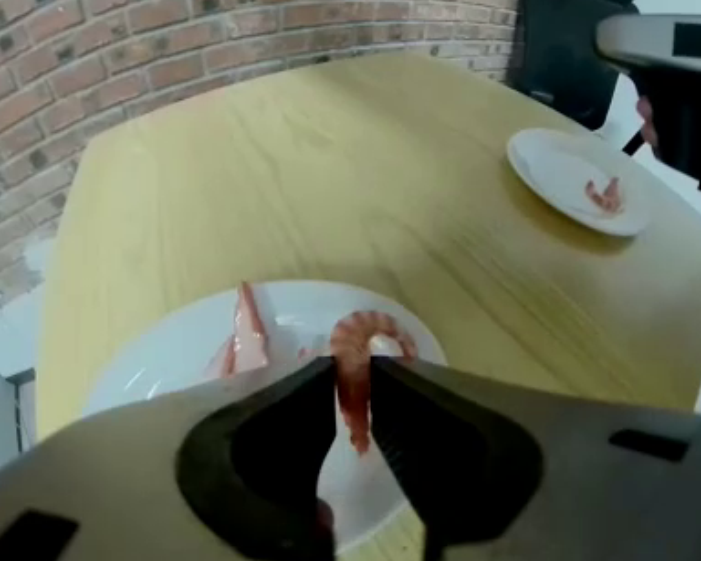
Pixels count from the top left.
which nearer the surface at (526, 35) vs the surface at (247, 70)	surface at (247, 70)
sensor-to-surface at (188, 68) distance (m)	0.40
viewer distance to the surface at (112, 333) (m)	0.14
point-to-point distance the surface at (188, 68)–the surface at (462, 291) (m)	0.62
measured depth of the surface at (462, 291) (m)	0.16
